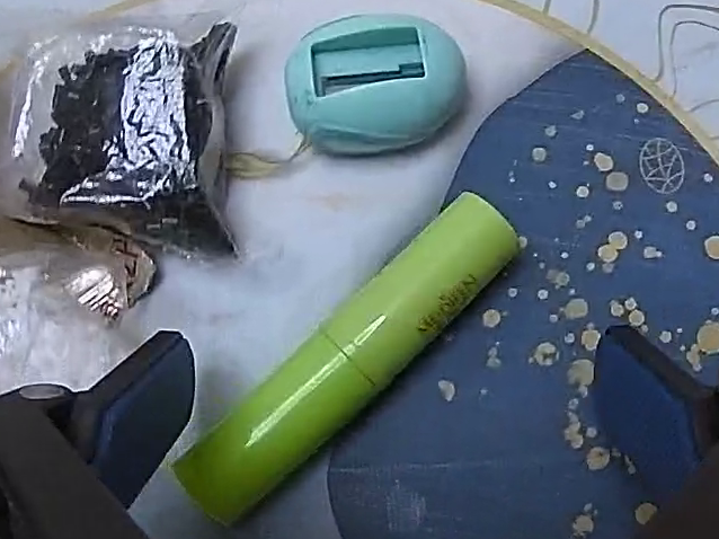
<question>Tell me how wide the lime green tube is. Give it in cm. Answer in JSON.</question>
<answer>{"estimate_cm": 1.7}</answer>
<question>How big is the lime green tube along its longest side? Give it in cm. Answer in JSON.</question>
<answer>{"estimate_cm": 8.1}</answer>
